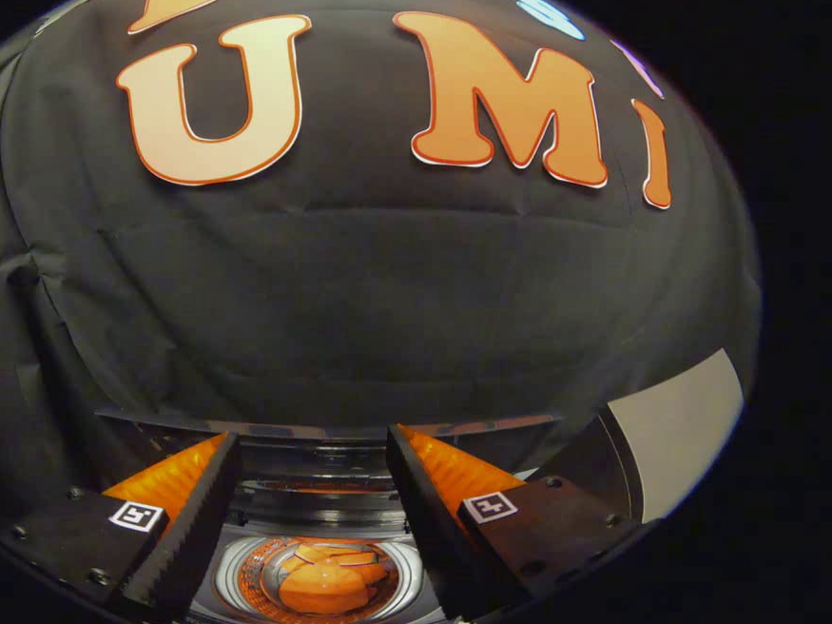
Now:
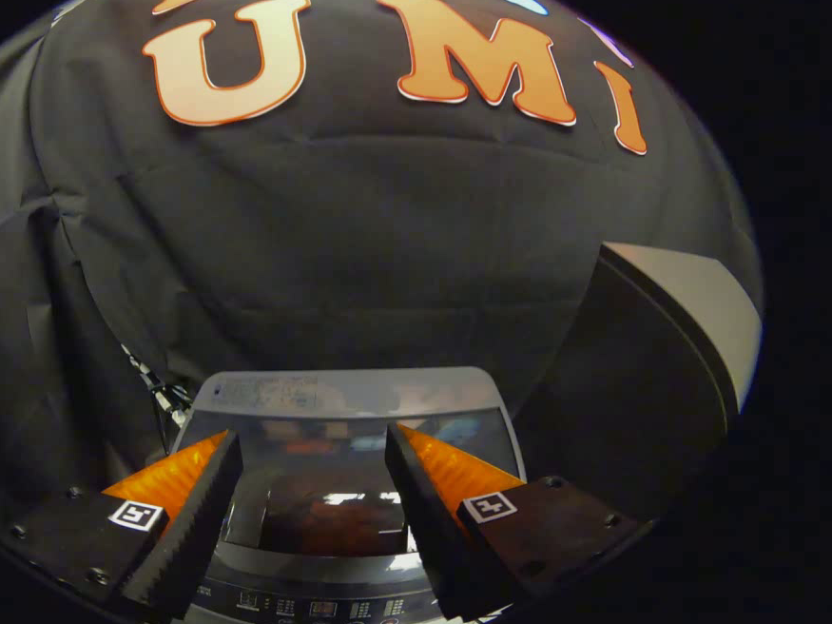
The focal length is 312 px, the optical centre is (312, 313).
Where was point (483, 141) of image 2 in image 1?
[501, 213]
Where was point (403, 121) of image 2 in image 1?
[414, 191]
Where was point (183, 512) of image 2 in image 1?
on the gripper
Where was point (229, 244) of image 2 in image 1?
[217, 314]
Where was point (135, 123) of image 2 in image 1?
[111, 171]
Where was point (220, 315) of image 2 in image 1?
[209, 376]
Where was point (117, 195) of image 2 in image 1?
[99, 251]
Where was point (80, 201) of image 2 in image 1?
[59, 260]
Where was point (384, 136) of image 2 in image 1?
[390, 208]
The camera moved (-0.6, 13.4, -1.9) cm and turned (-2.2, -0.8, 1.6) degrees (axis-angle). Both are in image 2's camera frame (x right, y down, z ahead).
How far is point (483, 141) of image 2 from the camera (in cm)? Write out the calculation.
Match in image 1: (501, 213)
Lens distortion: too large to triangulate
Estimated depth ≈ 37.3 cm
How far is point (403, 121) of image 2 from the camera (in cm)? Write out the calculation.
Match in image 1: (414, 191)
Lens distortion: too large to triangulate
Estimated depth ≈ 37.8 cm
